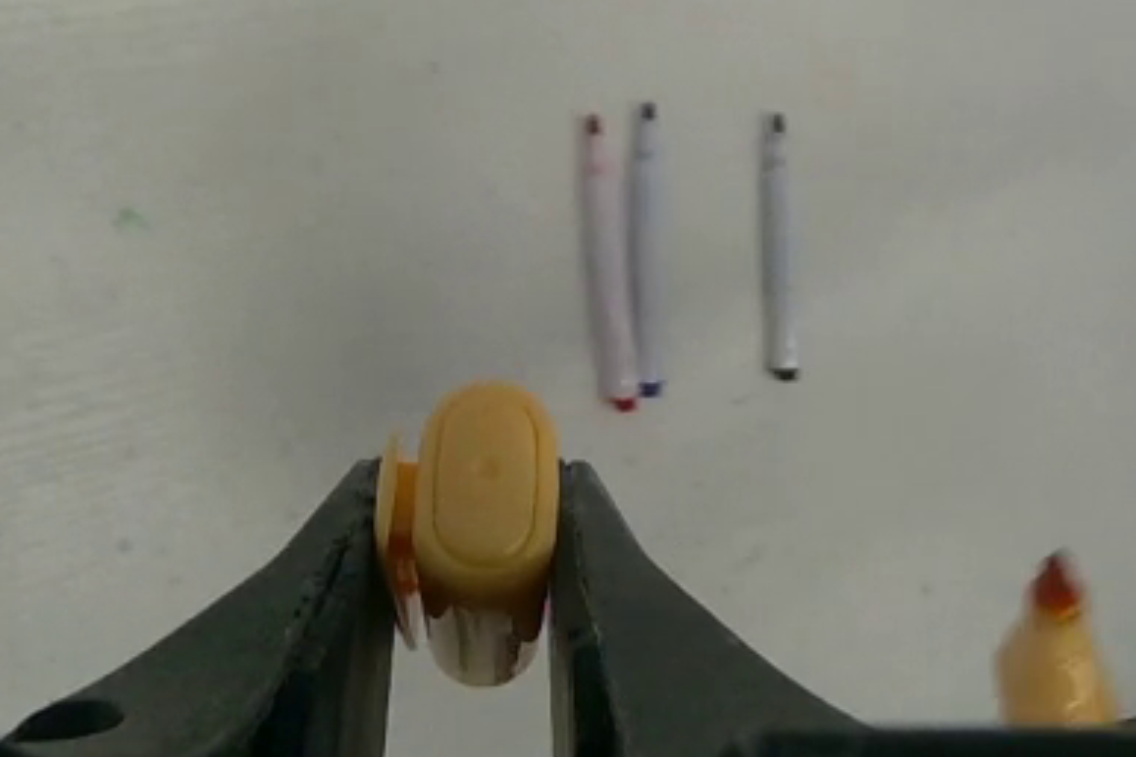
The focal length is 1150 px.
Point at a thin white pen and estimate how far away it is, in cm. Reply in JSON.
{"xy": [601, 178], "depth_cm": 33.2}
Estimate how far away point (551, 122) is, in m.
0.32
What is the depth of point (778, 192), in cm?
37.3
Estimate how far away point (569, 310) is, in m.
0.34
